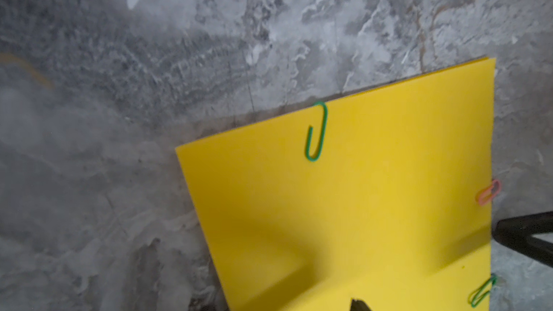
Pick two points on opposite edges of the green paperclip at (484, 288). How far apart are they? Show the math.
Physical size ≈ 2.5 cm
Edge pixels: (470, 304), (497, 276)
Size in pixels = √((497 − 470)² + (304 − 276)²) = 39 px
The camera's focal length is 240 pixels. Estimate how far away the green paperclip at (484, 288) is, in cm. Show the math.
Depth = focal length × physical size ÷ size in pixels = 240 × 2.5 ÷ 39 = 15.4 cm
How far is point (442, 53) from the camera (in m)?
0.109
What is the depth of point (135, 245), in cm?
8.2
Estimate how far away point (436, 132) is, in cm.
11.4
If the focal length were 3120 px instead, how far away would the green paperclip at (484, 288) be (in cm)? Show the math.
Depth = focal length × physical size ÷ size in pixels = 3120 × 2.5 ÷ 39 = 200.0 cm
